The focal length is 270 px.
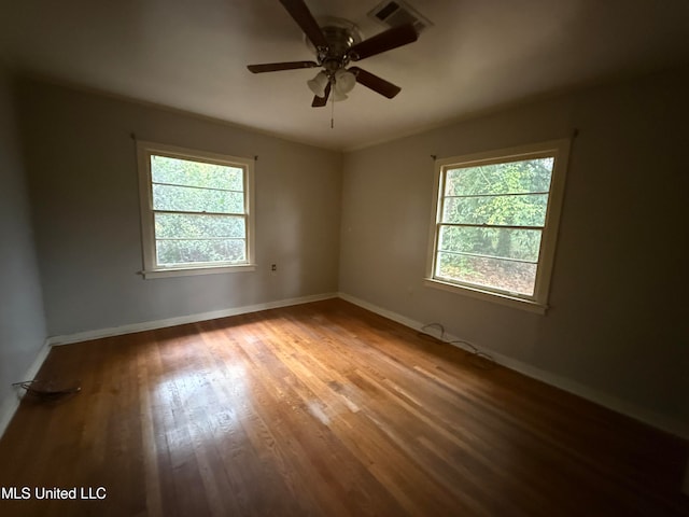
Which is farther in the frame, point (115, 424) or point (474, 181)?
point (474, 181)

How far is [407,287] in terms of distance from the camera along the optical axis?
3691 millimetres

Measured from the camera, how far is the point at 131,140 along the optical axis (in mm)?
2887

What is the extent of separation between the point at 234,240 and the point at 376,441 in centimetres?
300

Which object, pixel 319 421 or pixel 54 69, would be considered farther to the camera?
pixel 54 69

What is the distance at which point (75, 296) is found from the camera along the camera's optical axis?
2795mm

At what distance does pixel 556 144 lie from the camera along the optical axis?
2338 millimetres

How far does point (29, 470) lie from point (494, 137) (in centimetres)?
414

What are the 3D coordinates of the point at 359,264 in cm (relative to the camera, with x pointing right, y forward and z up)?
(24, 447, -10)

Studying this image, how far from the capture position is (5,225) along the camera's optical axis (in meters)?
1.97

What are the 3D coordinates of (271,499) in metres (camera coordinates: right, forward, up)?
(-0.36, 1.35, -1.19)

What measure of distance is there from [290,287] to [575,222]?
11.7 ft

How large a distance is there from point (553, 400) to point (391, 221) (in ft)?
8.40

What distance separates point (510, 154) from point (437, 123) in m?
0.94

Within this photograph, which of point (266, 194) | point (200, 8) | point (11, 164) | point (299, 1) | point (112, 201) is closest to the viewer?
point (299, 1)

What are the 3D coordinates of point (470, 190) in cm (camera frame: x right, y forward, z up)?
(139, 302, 75)

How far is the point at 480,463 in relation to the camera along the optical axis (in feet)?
5.26

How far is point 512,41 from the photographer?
1.70 m

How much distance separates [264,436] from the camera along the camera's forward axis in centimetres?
173

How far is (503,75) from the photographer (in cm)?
211

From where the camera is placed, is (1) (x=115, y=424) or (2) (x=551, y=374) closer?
(1) (x=115, y=424)

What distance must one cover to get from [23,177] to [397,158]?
12.4 feet

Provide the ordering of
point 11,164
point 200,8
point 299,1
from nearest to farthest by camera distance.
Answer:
point 299,1
point 200,8
point 11,164
